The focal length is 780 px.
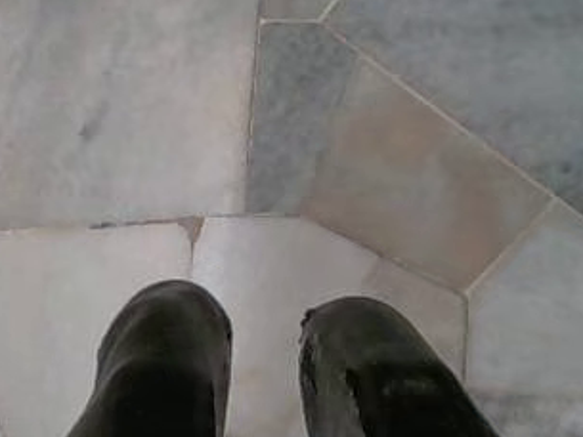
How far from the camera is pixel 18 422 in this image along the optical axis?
1.993ft

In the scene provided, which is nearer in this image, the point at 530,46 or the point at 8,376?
the point at 8,376

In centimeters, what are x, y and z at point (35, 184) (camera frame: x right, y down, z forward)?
(-22.1, -3.0, 64.5)

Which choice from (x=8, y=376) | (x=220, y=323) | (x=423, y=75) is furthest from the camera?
(x=423, y=75)

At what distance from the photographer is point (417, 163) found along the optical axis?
668 millimetres

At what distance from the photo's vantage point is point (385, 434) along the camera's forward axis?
0.066 meters

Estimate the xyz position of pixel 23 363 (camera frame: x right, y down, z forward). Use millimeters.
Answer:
(-225, 121, 617)

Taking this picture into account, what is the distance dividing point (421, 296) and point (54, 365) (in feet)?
1.027

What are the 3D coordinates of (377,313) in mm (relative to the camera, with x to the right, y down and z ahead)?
(10, 11, 89)

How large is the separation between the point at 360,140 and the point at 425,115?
0.060m

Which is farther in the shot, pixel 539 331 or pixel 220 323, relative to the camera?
pixel 539 331

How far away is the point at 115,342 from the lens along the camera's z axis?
85 millimetres

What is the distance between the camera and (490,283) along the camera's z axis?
65.6 cm

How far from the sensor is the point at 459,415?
69mm

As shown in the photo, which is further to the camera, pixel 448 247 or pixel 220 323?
pixel 448 247

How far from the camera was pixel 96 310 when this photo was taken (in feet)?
2.060

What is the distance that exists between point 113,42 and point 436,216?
31.7 cm

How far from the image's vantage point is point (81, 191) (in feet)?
2.118

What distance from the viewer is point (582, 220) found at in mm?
670

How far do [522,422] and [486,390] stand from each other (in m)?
0.040

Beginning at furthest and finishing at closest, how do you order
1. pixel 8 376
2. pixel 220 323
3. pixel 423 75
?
1. pixel 423 75
2. pixel 8 376
3. pixel 220 323

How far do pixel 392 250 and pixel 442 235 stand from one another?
1.74 inches

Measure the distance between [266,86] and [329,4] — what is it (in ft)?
0.301
